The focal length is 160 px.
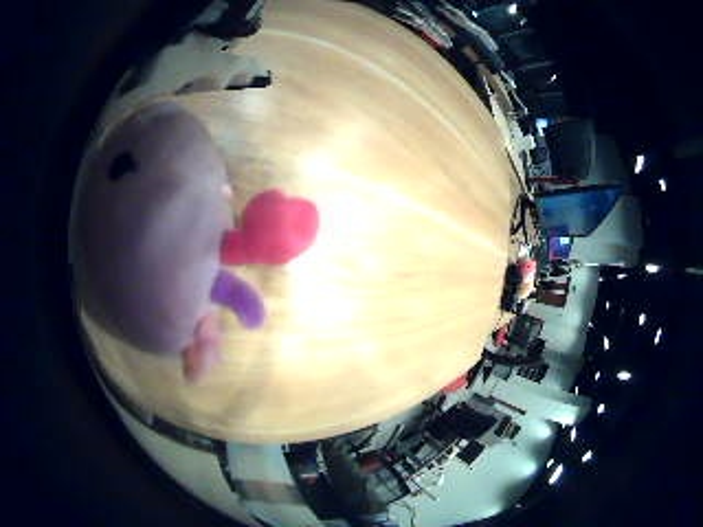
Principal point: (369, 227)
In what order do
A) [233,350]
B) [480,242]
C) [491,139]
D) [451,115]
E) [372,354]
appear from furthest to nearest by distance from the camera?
[491,139], [480,242], [451,115], [372,354], [233,350]

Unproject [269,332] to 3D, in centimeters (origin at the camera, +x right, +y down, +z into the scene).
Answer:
(-7.4, 7.1, 10.3)

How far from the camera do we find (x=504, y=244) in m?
0.345

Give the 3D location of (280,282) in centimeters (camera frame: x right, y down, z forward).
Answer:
(-6.2, 3.1, 10.8)

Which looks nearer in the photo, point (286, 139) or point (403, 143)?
point (286, 139)

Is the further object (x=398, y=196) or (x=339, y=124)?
(x=398, y=196)

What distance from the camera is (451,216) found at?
0.206 metres

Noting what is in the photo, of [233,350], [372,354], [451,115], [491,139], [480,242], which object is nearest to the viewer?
[233,350]

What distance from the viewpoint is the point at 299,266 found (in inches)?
4.53

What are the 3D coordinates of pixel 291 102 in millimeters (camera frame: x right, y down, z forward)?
(-61, -111, 101)

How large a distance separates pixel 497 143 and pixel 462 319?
46.5 cm

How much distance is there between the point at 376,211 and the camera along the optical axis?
14.6 centimetres

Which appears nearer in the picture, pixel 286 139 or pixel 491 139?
pixel 286 139

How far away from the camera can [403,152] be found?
15.9cm

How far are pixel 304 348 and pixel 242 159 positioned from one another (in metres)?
0.153

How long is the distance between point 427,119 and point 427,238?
0.518 feet

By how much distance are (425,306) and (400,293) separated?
0.050m

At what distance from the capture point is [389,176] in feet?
0.496

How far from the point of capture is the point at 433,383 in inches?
9.00

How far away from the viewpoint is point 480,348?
33.2cm

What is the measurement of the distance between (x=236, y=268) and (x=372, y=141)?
6.04 inches

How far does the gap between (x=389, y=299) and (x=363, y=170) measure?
126 millimetres

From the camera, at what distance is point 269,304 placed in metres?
0.104
